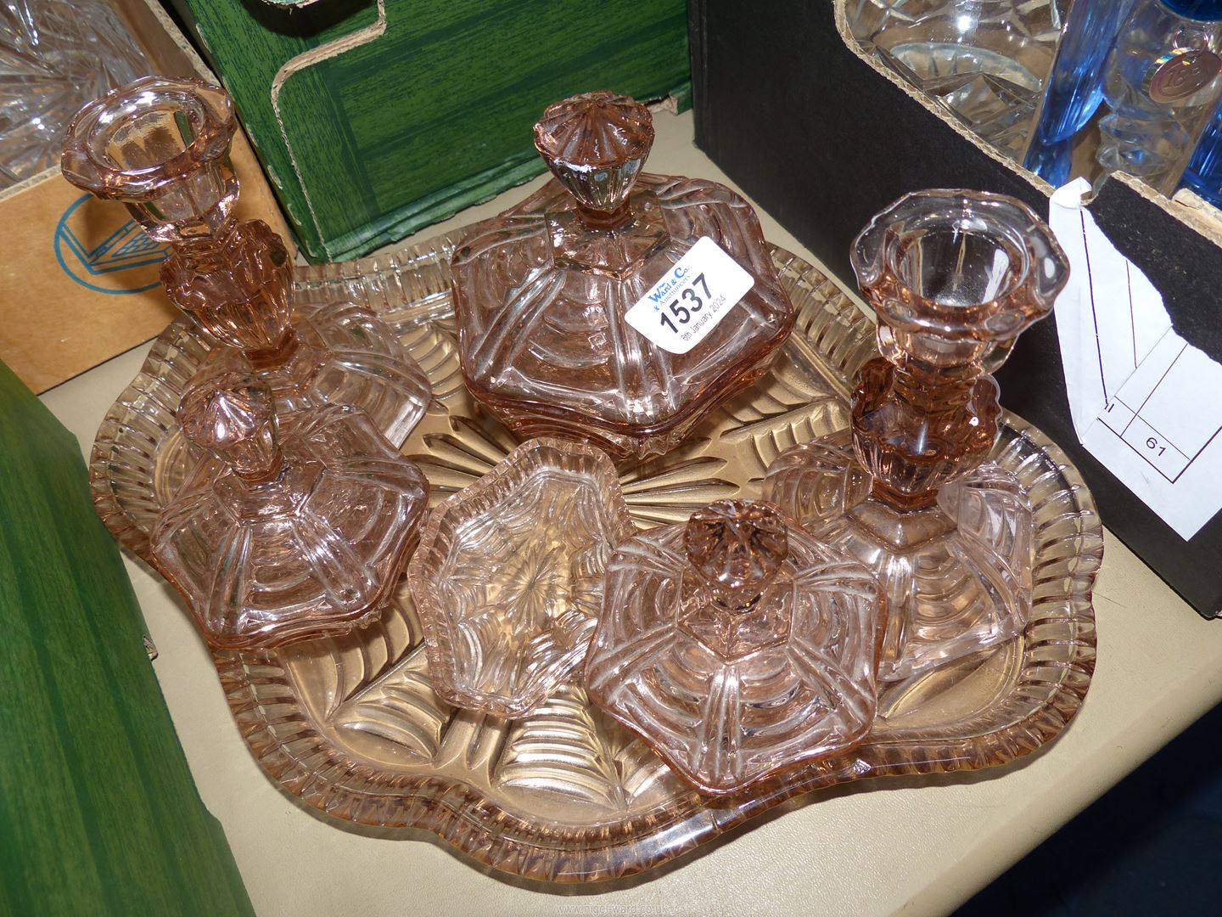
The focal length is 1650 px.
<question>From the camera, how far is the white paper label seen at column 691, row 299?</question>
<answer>53.3cm</answer>
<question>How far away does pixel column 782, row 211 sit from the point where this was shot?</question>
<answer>63.7cm</answer>
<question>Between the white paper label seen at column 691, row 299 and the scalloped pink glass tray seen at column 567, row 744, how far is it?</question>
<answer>14.7cm</answer>
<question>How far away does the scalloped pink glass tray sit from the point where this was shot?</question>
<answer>50.5cm</answer>
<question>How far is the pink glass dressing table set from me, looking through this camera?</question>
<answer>52.6cm</answer>
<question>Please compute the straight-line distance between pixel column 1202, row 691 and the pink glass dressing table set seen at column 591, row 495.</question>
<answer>20.2cm</answer>
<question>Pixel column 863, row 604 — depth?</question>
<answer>47.7cm</answer>
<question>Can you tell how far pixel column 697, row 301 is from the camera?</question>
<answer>53.4cm</answer>
